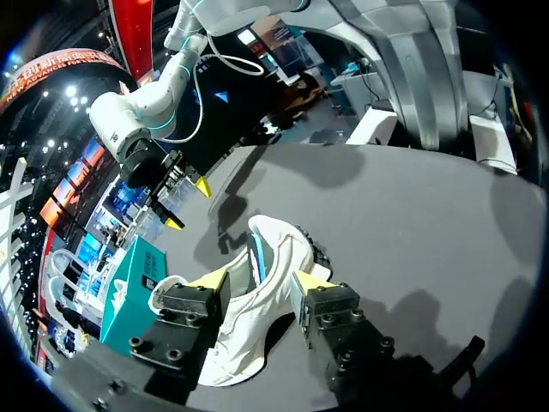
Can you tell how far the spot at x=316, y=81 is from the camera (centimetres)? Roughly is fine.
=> 335
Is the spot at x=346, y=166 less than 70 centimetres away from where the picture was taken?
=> Yep
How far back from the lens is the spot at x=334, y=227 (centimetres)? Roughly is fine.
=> 28
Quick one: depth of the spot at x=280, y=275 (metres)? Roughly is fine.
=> 0.18
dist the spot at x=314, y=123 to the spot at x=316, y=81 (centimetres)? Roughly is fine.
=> 188
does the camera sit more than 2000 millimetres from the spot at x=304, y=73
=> Yep
